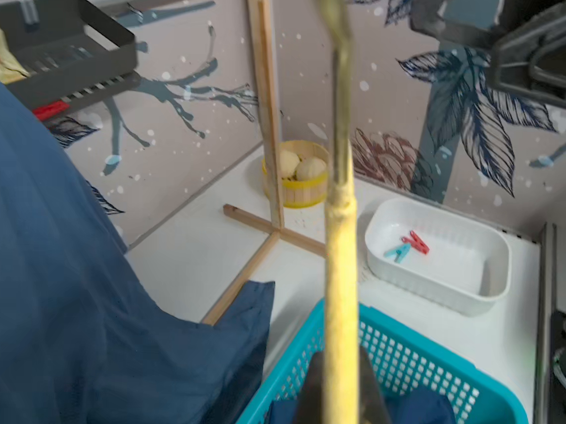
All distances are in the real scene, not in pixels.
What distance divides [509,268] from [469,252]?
0.331 ft

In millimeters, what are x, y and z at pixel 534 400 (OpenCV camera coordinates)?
(357, 250, 452)

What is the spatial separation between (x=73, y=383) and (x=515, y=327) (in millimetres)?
590

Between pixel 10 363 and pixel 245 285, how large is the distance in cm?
39.3

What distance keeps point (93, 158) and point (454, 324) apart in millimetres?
679

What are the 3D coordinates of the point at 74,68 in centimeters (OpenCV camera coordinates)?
(-22.3, -14.9, 38.7)

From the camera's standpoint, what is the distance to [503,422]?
36.0 cm

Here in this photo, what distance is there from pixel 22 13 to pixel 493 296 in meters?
0.748

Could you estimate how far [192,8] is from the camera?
675 millimetres

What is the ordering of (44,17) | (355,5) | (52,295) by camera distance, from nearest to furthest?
(52,295) → (44,17) → (355,5)

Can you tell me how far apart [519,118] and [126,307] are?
2.337 feet

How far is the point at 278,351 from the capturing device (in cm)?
53.4

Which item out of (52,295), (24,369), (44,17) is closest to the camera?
(24,369)

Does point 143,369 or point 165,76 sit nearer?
point 143,369

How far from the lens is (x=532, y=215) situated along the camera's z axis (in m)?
0.669

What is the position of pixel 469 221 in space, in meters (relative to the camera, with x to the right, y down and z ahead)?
(0.356, 0.017, 0.594)

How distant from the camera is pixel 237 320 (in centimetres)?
56.1

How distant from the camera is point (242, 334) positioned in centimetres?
54.3

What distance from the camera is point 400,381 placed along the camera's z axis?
1.469ft

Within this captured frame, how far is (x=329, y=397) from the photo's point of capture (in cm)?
7.1

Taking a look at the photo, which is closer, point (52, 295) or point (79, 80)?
point (52, 295)

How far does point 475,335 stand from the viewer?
51.8 centimetres

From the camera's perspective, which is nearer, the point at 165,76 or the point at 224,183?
the point at 165,76
